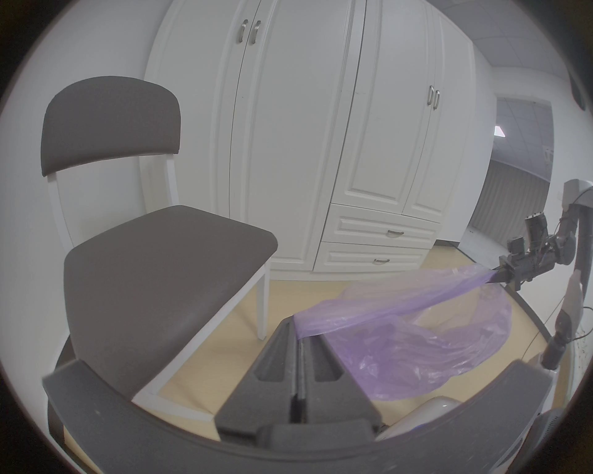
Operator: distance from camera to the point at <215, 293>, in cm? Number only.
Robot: 18.6
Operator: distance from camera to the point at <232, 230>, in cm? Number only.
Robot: 33.7
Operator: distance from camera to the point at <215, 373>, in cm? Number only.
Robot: 38.3
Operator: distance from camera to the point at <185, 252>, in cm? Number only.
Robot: 24.0
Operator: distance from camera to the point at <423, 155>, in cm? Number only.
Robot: 57.0
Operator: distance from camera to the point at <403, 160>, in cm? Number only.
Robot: 57.9
